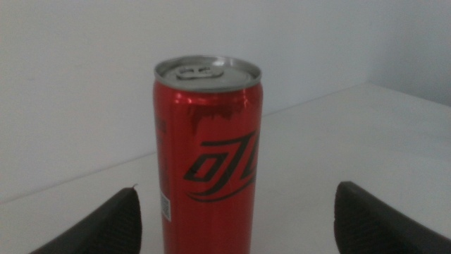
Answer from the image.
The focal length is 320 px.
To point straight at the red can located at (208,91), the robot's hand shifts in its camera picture up.
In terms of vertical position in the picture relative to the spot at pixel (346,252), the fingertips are further up.
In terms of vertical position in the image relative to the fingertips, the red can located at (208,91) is further up.
